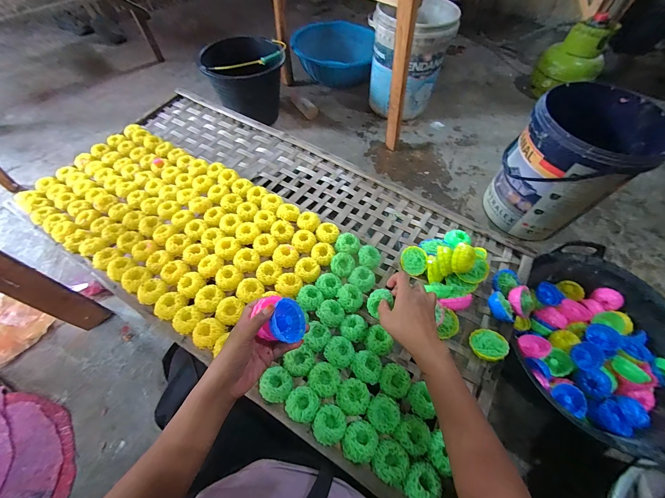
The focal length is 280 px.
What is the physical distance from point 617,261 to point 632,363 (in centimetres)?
45.9

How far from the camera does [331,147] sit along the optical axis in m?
1.15

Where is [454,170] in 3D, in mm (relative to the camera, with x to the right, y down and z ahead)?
(482, -312, 1108)

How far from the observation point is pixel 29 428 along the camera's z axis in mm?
615

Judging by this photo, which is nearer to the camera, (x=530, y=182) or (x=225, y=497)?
(x=225, y=497)

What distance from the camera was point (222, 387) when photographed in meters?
0.34

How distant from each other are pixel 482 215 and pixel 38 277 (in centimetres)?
121.8

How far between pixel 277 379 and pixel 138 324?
1.848 feet

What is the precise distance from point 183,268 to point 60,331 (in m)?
0.51

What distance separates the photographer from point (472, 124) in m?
1.25

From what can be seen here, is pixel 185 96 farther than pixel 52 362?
Yes

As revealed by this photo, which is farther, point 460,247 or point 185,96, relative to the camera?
point 185,96

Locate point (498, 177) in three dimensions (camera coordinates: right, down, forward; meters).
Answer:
(0.540, -0.232, 0.912)

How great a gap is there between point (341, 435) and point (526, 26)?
91.56 inches

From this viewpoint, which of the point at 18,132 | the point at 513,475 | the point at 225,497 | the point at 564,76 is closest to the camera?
the point at 513,475

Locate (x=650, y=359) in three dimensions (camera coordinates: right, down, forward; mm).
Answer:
(702, 243, 618)

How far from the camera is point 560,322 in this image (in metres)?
0.68

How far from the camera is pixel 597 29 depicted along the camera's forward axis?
3.784ft

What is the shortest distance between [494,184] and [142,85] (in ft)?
5.33

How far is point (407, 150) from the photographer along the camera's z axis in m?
1.16

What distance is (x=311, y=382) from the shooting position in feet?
1.50

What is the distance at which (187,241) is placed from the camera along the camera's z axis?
0.61m

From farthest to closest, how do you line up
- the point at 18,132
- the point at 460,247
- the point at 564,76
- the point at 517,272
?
the point at 564,76
the point at 18,132
the point at 517,272
the point at 460,247
